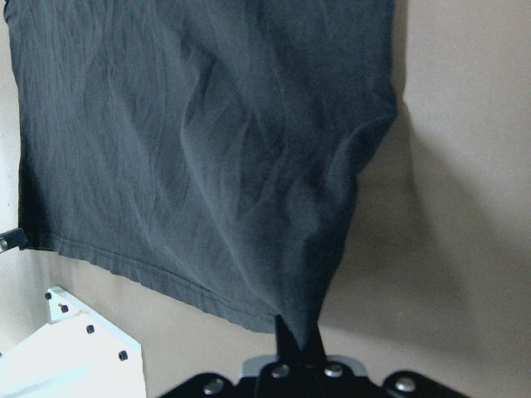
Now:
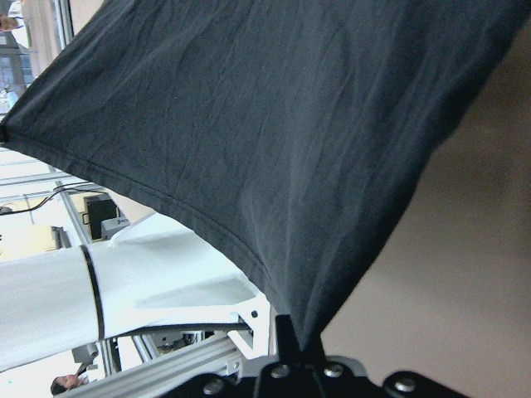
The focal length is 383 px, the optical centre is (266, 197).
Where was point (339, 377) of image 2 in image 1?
on the gripper
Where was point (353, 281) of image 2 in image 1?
on the gripper
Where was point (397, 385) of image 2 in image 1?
on the gripper
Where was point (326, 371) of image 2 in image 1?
on the gripper
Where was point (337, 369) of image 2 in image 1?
on the gripper
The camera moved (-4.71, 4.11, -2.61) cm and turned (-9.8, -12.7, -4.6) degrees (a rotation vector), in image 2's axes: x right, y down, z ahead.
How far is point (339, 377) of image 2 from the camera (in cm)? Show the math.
Match in image 1: it moves with the camera, so can't triangulate
Depth ≈ 10.8 cm
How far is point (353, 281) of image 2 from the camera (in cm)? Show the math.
Match in image 1: it moves with the camera, so can't triangulate
Depth ≈ 15.4 cm
